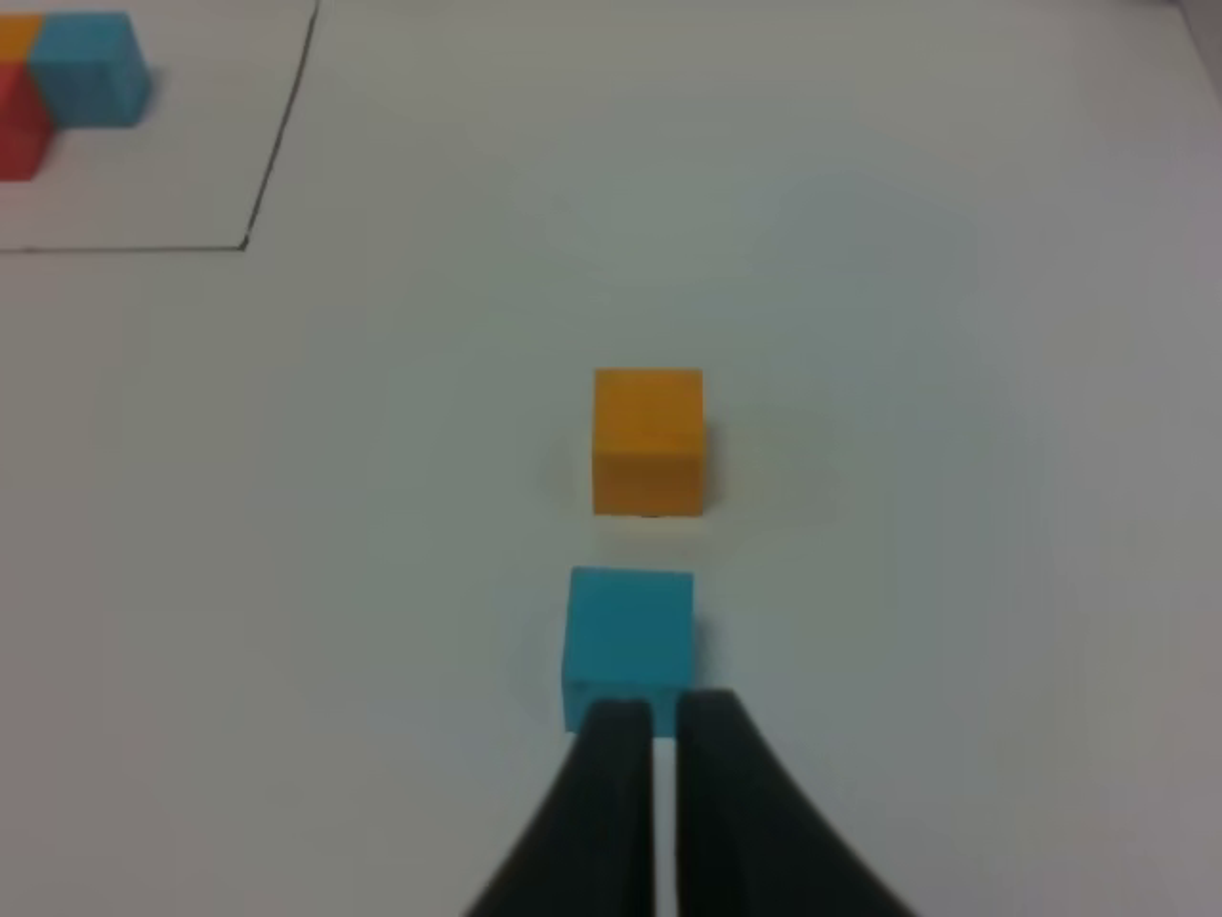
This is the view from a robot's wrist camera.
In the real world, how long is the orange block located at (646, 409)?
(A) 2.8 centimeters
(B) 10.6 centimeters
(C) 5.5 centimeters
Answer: C
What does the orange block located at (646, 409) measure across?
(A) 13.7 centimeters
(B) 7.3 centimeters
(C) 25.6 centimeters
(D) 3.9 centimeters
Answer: D
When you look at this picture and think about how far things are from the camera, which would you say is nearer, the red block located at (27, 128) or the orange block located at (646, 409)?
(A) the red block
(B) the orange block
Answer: B
